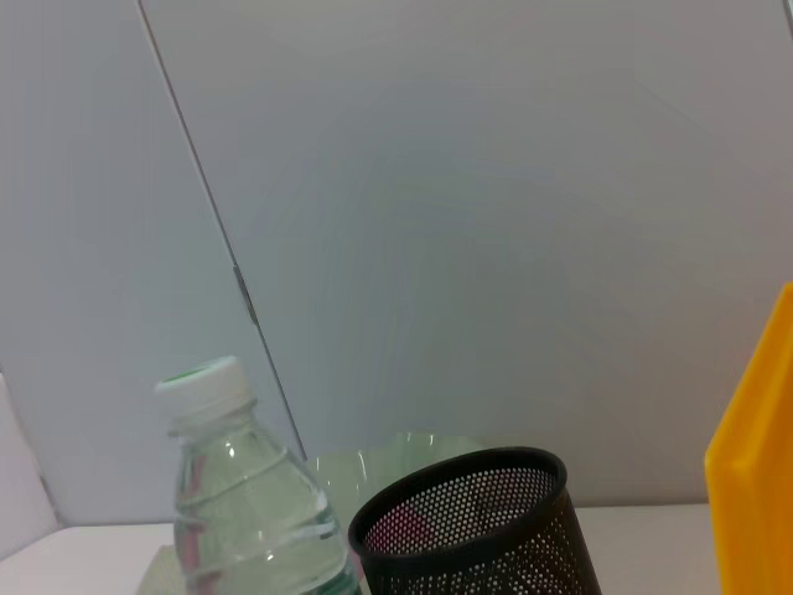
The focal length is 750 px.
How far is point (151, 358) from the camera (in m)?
0.662
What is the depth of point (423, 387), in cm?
51.3
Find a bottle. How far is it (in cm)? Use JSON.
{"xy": [242, 497], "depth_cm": 26.1}
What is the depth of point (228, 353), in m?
0.608
